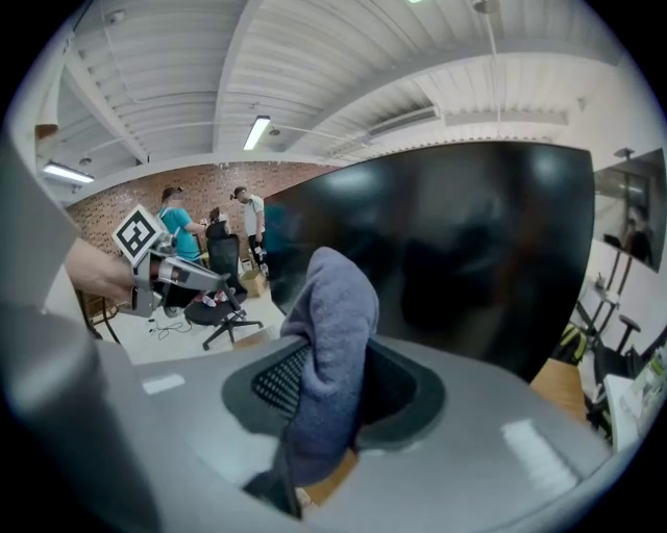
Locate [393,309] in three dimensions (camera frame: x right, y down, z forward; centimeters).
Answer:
(6.7, 5.9, 17.5)

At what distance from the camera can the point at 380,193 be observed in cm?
16.5

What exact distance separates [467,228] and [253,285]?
231.1cm

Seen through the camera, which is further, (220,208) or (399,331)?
(220,208)

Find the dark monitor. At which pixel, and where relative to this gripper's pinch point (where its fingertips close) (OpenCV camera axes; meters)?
(469,250), offset (0.119, -0.061, 0.002)

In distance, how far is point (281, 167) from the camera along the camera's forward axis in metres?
3.436

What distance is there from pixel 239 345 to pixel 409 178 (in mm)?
666

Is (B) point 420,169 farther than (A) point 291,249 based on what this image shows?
No

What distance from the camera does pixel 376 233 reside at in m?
0.179

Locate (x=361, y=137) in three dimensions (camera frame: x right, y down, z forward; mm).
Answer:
(577, -2883, 3115)

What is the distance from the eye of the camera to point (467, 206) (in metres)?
0.105

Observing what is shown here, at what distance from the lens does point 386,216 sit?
166 mm

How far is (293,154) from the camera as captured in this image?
3.529 meters

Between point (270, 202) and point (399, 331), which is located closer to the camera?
point (399, 331)

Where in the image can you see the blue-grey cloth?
(336, 313)

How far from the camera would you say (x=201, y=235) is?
258.4 centimetres

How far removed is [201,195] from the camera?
2470 mm

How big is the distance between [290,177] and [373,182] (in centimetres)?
419.0

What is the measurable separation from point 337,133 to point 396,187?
403.4cm
